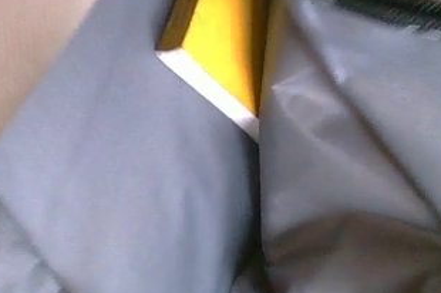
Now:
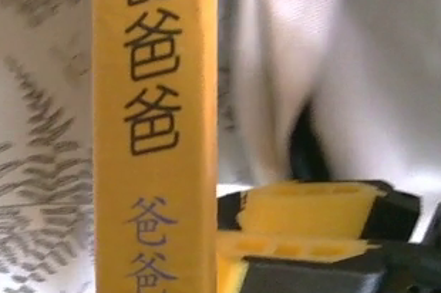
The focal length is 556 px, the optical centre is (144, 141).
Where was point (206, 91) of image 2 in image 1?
moved
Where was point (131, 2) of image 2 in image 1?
moved
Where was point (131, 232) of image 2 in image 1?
moved
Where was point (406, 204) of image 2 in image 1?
moved
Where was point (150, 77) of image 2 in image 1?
moved
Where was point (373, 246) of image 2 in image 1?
moved
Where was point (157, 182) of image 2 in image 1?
moved
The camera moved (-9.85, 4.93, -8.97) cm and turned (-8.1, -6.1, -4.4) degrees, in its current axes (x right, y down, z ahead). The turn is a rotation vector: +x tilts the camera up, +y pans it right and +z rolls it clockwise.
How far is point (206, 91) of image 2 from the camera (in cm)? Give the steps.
Match in image 1: it moved, so can't triangulate
Depth by eye ~ 6.0 cm
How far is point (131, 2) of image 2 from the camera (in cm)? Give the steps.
Match in image 1: it moved, so can't triangulate
Depth by eye ~ 6.0 cm
